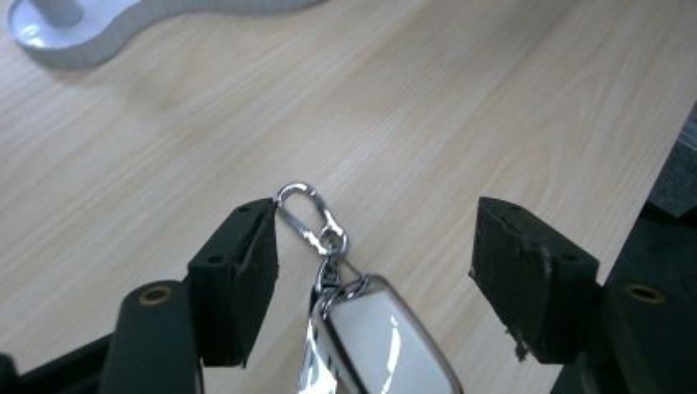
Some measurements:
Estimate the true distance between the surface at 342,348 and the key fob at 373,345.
0.013 metres.
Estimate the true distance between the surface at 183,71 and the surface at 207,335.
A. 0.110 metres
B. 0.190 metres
B
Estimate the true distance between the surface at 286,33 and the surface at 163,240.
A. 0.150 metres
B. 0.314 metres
A
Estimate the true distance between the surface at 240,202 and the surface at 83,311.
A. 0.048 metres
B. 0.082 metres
B
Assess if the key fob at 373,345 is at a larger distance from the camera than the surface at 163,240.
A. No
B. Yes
A
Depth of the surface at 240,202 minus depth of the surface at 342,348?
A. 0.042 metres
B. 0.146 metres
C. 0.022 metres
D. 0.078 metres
A
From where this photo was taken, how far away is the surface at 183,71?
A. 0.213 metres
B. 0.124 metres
A
